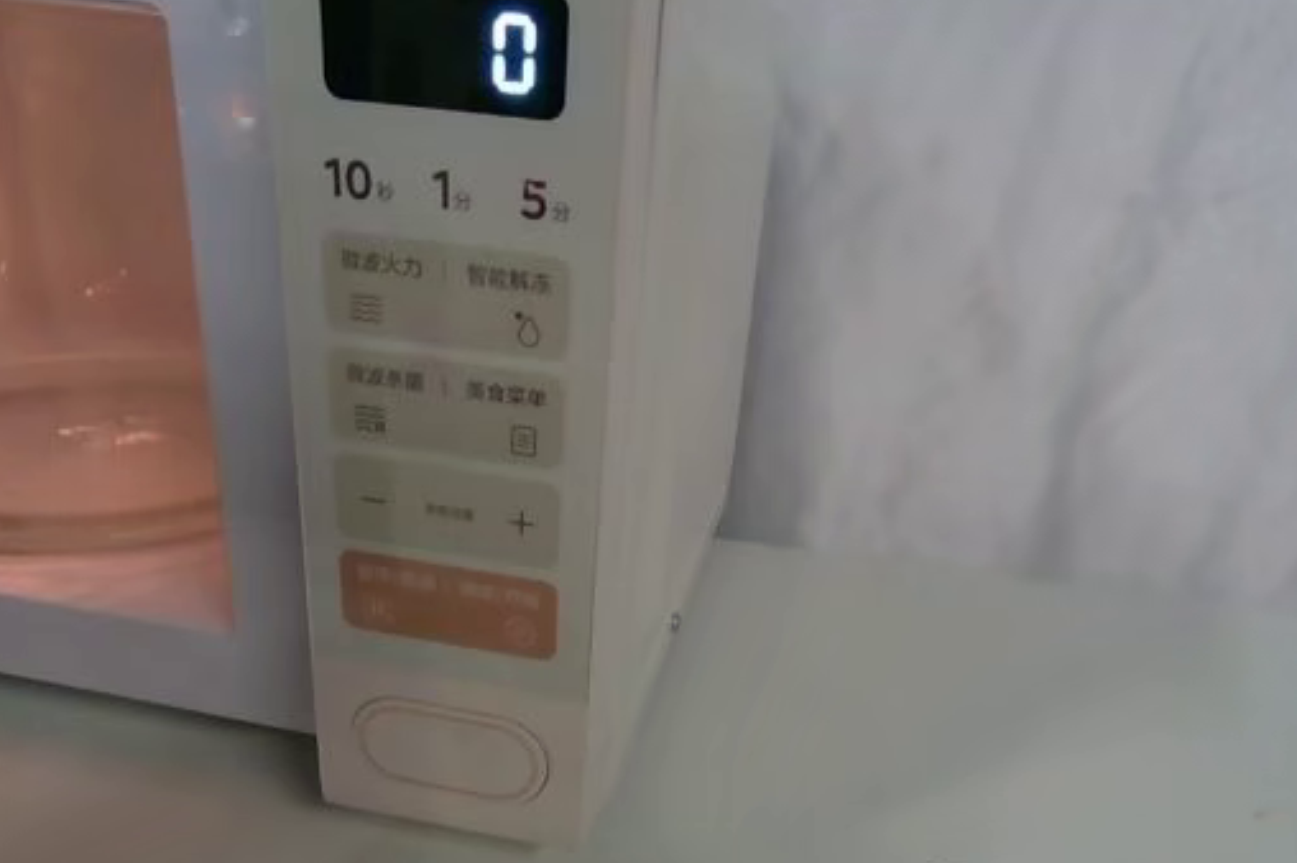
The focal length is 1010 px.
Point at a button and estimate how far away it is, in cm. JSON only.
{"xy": [455, 749], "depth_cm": 27.8}
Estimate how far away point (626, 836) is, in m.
0.318
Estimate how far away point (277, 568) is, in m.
0.265
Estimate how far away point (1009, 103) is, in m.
0.503
